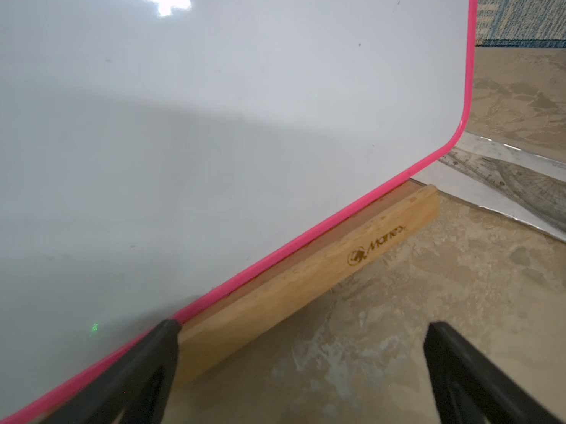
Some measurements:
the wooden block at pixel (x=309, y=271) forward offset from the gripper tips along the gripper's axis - 24 mm
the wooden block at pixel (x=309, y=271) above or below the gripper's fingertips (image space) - above
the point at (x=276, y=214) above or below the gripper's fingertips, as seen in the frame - above
